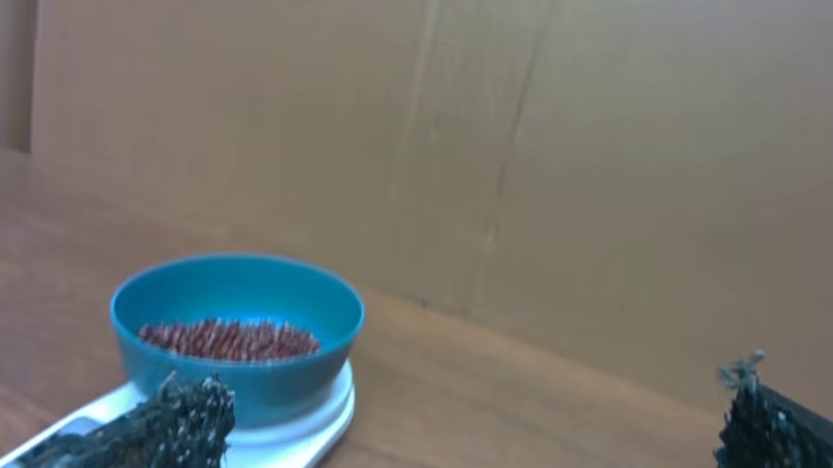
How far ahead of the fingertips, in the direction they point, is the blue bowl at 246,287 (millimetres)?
303 mm
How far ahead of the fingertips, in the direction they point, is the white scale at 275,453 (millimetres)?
176 mm
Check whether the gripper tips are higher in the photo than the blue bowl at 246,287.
no
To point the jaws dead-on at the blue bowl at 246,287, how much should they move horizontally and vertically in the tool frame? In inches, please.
left 8.1 in; down 6.5 in
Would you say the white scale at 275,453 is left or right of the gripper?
left
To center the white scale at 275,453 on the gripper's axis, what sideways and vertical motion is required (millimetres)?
left 142 mm; down 217 mm
